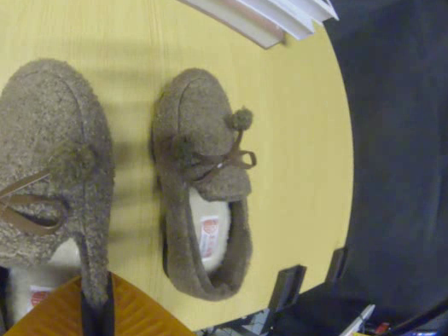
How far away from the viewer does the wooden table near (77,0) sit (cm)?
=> Close to 22.7 centimetres.
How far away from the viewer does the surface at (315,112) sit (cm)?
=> Close to 46.5 centimetres.
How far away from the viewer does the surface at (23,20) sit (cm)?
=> Close to 18.8 centimetres.
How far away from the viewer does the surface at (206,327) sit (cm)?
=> Close to 30.6 centimetres.
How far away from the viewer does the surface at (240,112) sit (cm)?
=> Close to 22.1 centimetres.
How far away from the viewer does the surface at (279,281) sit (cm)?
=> Close to 38.7 centimetres.
